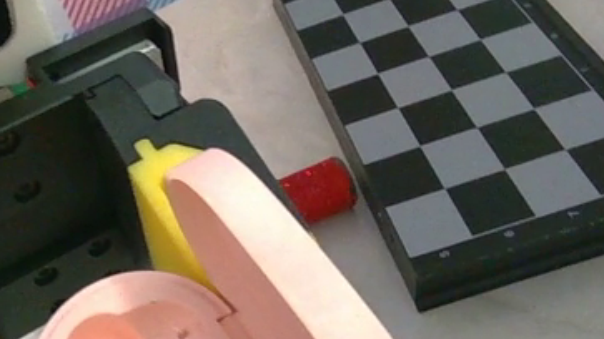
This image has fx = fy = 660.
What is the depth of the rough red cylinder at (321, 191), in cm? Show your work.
Physical span ~ 3.7 cm
Edges: (310, 166), (331, 215)
Span in the image = sqrt((331 - 310)**2 + (215 - 166)**2) = 53 px
Distance from the camera = focal length * physical span / span in the image = 660 * 3.7 / 53 = 46.1 cm
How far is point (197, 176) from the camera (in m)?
0.092
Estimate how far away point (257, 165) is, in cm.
13.2
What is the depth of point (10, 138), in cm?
13.6
